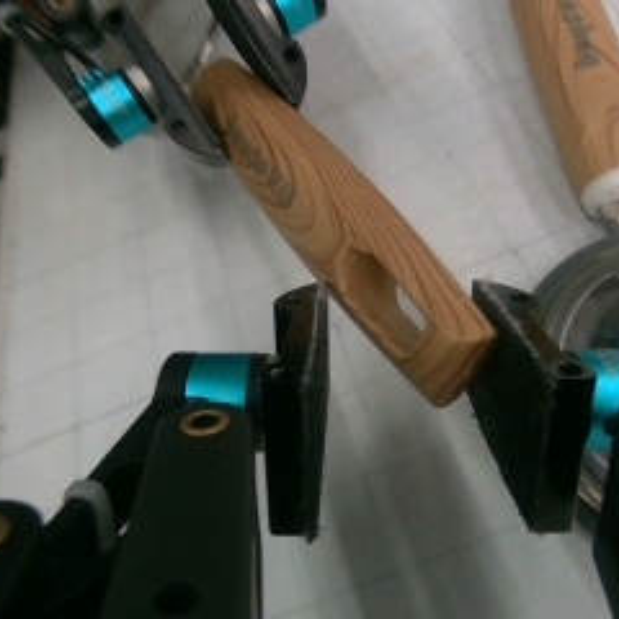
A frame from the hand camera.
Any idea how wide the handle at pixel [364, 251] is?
Around 17 mm across.
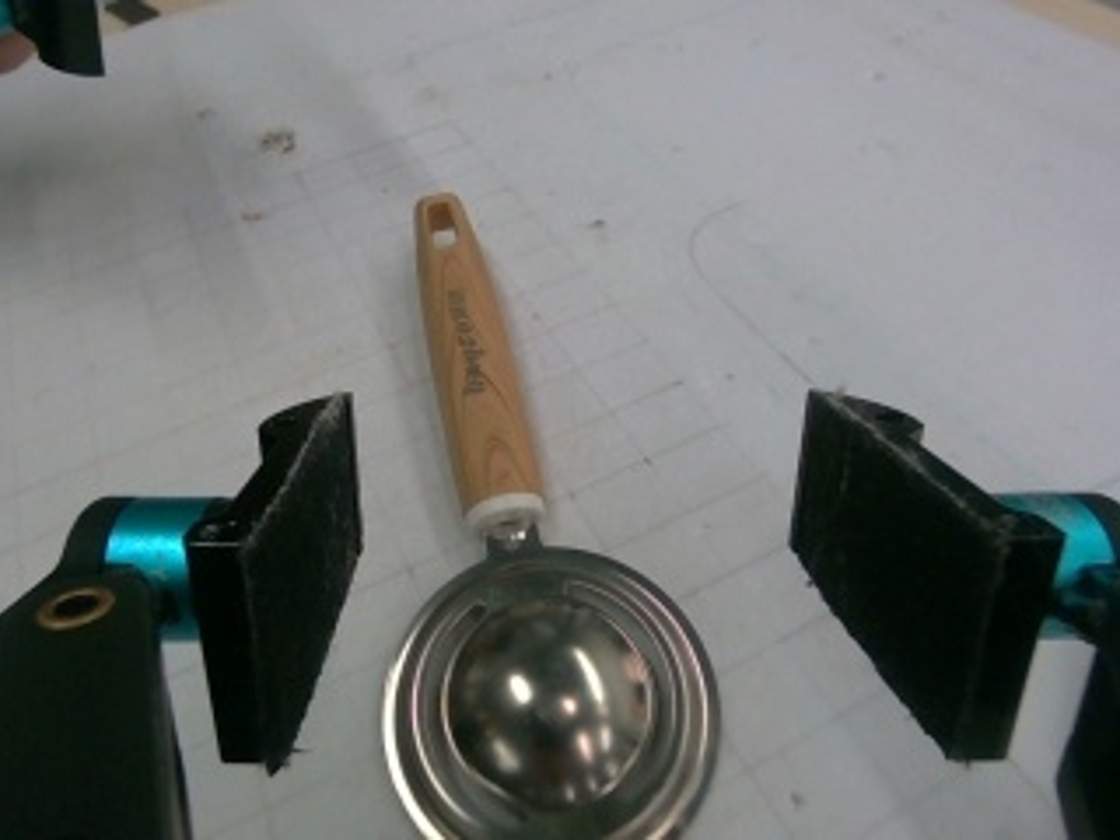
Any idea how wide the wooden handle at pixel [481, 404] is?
Around 22 mm across.
